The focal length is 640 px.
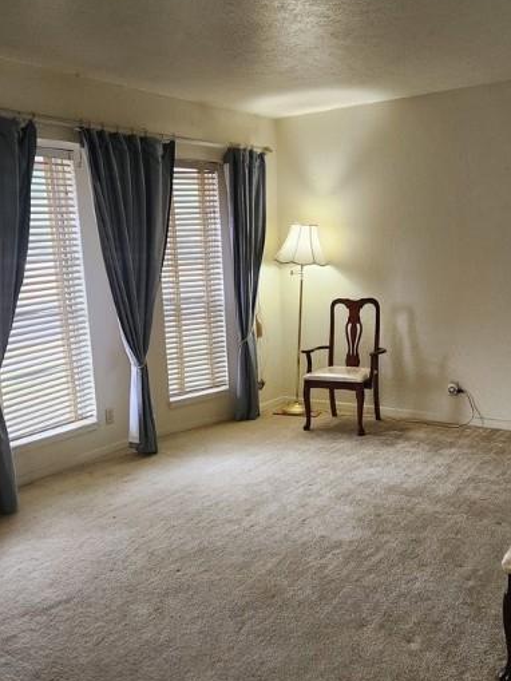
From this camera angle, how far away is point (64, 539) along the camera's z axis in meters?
3.25

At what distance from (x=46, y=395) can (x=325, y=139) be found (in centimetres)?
309

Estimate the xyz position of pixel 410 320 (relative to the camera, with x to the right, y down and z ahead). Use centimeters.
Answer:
(125, -16, 520)

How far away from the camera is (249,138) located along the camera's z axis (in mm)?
5378

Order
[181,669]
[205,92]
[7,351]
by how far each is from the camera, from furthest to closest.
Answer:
[205,92] > [7,351] > [181,669]

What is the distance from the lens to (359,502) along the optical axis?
362 cm

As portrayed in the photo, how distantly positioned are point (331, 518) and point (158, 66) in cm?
276

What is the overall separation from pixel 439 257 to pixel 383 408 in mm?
1334

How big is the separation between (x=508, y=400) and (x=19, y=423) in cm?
349

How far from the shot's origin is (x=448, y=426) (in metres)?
5.03

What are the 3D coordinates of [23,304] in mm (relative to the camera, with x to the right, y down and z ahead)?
(-1394, -214, 3866)

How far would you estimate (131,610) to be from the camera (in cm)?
260

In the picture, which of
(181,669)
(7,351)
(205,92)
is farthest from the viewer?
(205,92)

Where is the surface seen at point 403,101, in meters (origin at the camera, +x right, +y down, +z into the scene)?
(1.13, -1.82, 4.98)

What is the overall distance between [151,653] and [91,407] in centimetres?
228

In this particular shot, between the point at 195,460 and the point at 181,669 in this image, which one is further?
the point at 195,460

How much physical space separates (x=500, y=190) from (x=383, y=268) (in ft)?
3.47

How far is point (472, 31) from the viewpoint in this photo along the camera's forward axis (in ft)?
11.0

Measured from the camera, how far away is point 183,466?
14.1 ft

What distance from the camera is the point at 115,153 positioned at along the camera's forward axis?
165 inches

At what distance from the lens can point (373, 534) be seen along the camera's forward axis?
10.5 feet

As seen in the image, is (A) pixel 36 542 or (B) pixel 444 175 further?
(B) pixel 444 175

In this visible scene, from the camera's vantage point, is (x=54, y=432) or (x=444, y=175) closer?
(x=54, y=432)
